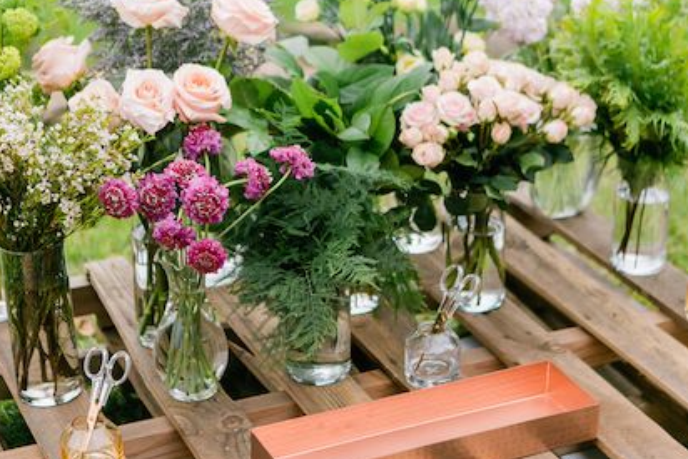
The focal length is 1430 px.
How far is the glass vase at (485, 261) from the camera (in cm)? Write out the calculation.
Edges: (475, 213), (475, 314)
Real size parallel to the image plane: about 17.9 cm
Size in pixels = 314 - 213 = 101 px
Depth = focal length * real size / size in pixels = 1430 * 17.9 / 101 = 253.4 cm
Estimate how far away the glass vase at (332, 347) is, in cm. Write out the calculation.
Edges: (338, 299), (337, 383)
Real size parallel to the image plane: about 13.8 cm
Size in pixels = sqrt((338 - 337)^2 + (383 - 299)^2) = 84 px
Depth = focal length * real size / size in pixels = 1430 * 13.8 / 84 = 234.9 cm
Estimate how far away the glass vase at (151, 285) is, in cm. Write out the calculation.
Edges: (143, 224), (151, 348)
Real size parallel to the image plane: about 20.9 cm
Size in pixels = sqrt((151 - 143)^2 + (348 - 224)^2) = 124 px
Depth = focal length * real size / size in pixels = 1430 * 20.9 / 124 = 241.0 cm
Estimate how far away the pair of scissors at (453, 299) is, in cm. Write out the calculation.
Edges: (466, 272), (432, 331)
Real size parallel to the image plane: about 11.5 cm
Size in pixels = sqrt((466 - 432)^2 + (331 - 272)^2) = 68 px
Depth = focal length * real size / size in pixels = 1430 * 11.5 / 68 = 241.8 cm
